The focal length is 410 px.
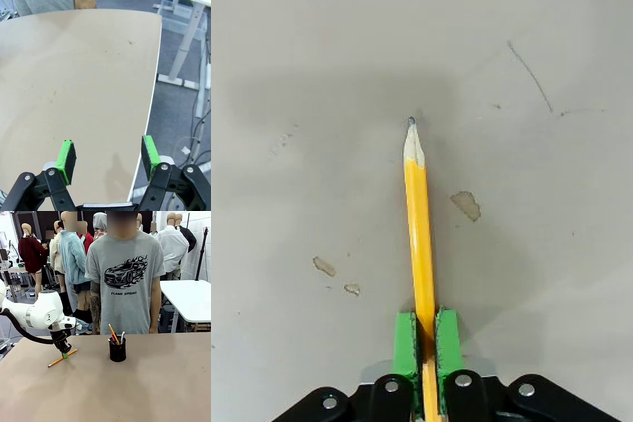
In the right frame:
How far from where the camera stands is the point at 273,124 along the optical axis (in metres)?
0.135

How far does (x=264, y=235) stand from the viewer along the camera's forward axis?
0.146 m

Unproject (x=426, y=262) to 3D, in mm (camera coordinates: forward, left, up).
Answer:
(146, -2, -19)

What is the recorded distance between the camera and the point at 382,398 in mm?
98

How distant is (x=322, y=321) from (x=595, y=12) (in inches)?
6.22

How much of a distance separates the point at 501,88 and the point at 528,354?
0.108m

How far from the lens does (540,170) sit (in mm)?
140

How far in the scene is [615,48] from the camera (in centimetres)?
12.7

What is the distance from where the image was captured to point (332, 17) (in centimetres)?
12.5

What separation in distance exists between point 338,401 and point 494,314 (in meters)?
0.078

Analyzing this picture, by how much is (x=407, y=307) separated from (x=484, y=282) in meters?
0.031

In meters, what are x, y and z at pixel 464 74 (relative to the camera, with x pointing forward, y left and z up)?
(0.131, -0.014, 0.046)

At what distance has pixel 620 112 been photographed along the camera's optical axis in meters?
0.134

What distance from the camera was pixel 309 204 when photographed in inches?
5.63

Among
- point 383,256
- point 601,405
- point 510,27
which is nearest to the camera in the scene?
point 510,27

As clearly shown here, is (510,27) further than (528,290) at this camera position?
No

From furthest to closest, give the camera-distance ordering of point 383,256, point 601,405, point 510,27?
1. point 601,405
2. point 383,256
3. point 510,27

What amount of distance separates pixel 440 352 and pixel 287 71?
0.352ft

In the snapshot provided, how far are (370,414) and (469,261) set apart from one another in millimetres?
72

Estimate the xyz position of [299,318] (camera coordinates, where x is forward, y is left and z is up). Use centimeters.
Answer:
(15.6, 5.0, -4.4)

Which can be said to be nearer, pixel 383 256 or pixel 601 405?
pixel 383 256

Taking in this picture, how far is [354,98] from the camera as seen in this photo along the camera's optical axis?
0.133 metres

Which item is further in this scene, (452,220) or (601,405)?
(601,405)
